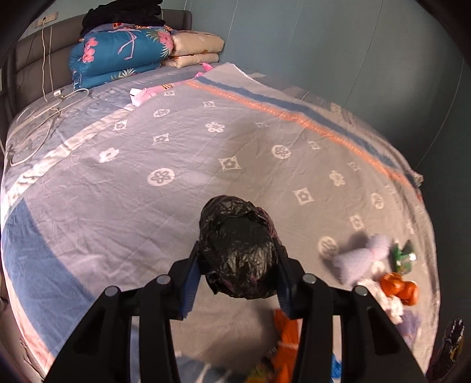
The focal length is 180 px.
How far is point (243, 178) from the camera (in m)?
0.329
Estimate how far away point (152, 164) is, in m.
0.310
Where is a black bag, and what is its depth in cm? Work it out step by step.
Position in the image: (238, 233)
Endpoints: (199, 245), (275, 249)
Apparent span = sqrt((275 - 199)^2 + (249 - 245)^2) = 76 px
True span ≈ 4.0 cm
Distance = focal length * true span / apparent span = 180 * 4.0 / 76 = 9.5 cm
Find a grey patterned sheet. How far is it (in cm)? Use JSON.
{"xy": [103, 208], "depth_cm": 23.0}
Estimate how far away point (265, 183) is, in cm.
33.1
